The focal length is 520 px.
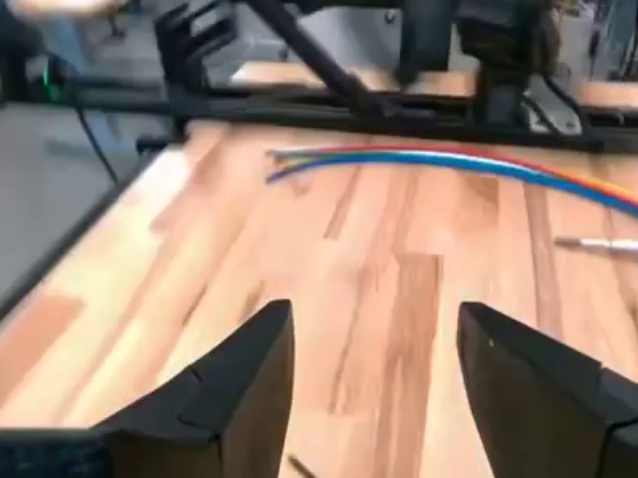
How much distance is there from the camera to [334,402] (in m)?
0.33

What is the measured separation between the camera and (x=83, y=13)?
145.2cm

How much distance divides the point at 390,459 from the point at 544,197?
299 mm

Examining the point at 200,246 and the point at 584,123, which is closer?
the point at 200,246

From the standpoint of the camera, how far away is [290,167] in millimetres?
541

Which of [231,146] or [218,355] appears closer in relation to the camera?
[218,355]

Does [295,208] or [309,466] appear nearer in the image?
[309,466]

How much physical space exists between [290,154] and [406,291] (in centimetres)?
23.1

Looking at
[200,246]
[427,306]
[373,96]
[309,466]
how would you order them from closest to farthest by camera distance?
1. [309,466]
2. [427,306]
3. [200,246]
4. [373,96]

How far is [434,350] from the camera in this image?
353 millimetres

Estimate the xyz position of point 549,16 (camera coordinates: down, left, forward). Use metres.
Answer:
(-0.205, -0.212, 0.470)

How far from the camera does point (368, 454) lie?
0.980 ft

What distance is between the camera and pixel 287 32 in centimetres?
54.0

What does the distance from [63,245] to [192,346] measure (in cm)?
18.1

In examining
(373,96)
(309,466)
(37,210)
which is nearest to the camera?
(309,466)

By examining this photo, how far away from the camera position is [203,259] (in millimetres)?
437

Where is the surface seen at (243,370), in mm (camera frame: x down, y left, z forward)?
(19, 11, 74)

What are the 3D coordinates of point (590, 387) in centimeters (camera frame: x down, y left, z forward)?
(2.0, -3.6, 6.7)

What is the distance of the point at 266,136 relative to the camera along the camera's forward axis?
0.59m

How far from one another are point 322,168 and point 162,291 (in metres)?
0.21

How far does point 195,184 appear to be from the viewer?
0.53 m

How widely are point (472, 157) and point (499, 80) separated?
8.3 centimetres

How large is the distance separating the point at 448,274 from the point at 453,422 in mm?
131
